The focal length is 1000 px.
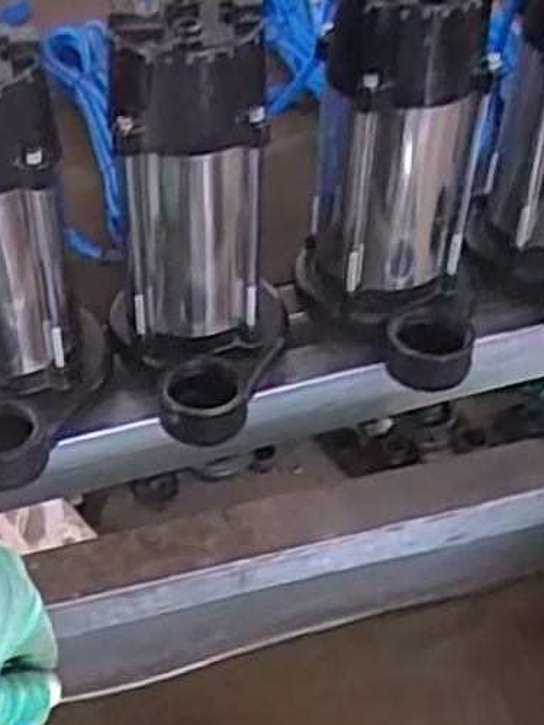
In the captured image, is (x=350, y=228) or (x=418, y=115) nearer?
(x=418, y=115)

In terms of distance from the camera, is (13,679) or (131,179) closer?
(13,679)

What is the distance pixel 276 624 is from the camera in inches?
24.72

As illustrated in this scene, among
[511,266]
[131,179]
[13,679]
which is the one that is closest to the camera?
[13,679]

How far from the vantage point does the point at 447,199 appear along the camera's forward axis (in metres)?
0.67

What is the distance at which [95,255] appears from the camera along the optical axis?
74.8 centimetres

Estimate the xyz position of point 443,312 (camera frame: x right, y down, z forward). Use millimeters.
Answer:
(110, -32, 685)

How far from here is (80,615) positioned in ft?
1.84

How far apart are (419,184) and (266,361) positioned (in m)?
0.15

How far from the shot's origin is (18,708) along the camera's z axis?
0.46 metres

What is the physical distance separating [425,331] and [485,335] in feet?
0.21

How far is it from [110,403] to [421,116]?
25.7 cm

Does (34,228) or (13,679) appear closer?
(13,679)

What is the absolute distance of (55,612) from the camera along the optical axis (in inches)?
21.77

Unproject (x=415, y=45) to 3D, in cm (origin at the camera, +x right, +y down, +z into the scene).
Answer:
(7.7, -17.4, 58.5)

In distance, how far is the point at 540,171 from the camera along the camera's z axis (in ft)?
2.32

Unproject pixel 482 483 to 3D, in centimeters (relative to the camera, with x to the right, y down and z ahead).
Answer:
(12.4, 7.4, 62.1)

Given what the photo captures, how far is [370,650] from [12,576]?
0.29 metres

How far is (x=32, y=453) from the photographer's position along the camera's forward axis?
582mm

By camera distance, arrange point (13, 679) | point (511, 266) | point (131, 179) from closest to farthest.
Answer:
point (13, 679), point (131, 179), point (511, 266)

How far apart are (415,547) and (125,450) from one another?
0.20m

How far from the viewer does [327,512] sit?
600mm

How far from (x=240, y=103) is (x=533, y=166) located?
0.23 metres
